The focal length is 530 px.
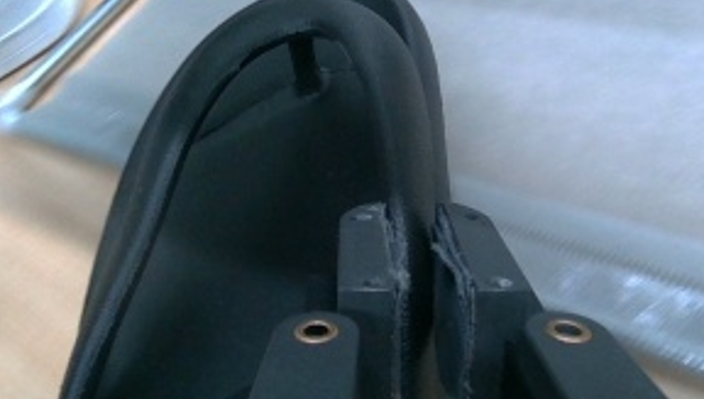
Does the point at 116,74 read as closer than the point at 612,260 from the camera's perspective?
No

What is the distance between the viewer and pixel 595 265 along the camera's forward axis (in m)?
0.169

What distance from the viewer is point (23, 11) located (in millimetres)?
306

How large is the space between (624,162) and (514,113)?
0.150 feet

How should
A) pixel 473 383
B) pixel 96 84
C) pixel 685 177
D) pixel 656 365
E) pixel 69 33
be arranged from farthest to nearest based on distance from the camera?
pixel 69 33 → pixel 96 84 → pixel 685 177 → pixel 656 365 → pixel 473 383

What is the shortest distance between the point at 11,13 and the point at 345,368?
32.7 cm

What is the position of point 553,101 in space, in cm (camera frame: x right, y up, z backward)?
(8.1, 3.9, -21.1)

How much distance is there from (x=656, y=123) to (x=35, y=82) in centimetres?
30.5

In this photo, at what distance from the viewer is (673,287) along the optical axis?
159 mm

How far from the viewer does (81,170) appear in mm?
258

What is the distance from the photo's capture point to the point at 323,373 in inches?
2.46

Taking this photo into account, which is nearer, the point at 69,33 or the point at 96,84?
the point at 96,84

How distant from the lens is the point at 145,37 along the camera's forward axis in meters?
0.302

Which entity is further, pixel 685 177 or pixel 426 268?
pixel 685 177

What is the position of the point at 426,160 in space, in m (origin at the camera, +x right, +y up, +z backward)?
(0.016, 0.008, -0.115)

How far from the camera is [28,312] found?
0.217 meters

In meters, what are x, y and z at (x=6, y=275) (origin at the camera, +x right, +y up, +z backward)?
(-0.149, -0.033, -0.231)

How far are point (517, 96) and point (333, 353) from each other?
0.177 metres

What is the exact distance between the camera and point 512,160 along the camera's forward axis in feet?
0.655

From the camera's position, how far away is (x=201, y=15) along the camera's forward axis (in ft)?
0.986

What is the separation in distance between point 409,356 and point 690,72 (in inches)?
7.42

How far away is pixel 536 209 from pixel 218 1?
8.55 inches

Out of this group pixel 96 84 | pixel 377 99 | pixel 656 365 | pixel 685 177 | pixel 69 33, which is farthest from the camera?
pixel 69 33
